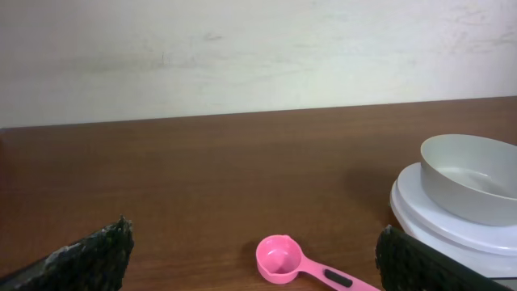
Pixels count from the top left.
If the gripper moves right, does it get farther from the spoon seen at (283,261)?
no
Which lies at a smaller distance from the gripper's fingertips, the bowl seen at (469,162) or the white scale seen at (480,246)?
the white scale
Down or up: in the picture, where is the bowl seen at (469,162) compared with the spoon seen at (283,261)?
up
